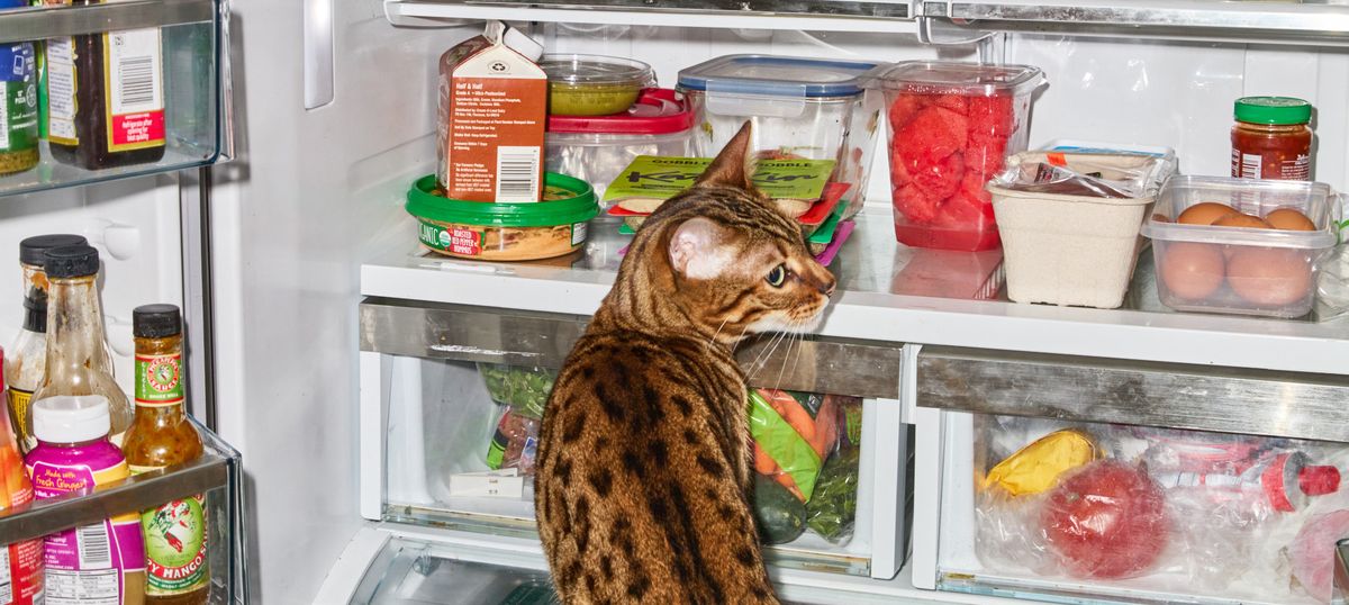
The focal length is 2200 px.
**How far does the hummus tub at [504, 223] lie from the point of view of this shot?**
I'd say 175 cm.

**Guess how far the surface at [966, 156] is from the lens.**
Around 179 cm.

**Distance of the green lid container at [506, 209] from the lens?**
176 cm.

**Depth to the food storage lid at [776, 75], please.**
Around 189 cm.

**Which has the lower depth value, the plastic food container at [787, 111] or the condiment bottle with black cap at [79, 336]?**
The nearer one is the condiment bottle with black cap.

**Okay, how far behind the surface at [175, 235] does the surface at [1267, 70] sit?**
Just about 33 cm.

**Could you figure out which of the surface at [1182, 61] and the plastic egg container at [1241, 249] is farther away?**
The surface at [1182, 61] is the farther one.

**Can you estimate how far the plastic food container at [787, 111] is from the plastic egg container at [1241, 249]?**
roughly 41 cm

